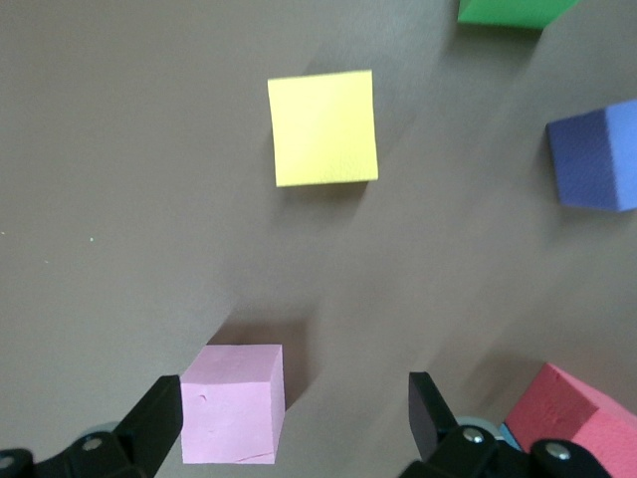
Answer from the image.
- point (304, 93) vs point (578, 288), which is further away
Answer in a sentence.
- The more distant is point (578, 288).
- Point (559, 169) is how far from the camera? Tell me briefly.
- 270 mm, roughly.
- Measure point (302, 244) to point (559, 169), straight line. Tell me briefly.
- ~192 mm
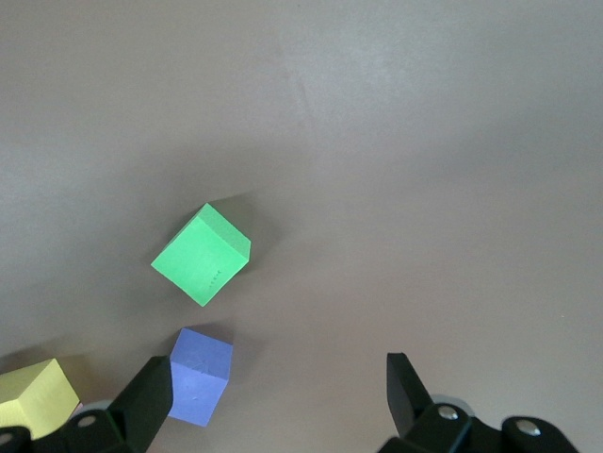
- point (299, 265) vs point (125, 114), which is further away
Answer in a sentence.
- The more distant is point (299, 265).
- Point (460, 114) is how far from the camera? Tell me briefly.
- 365 mm, roughly.
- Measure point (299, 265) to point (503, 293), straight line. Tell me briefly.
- ~245 mm
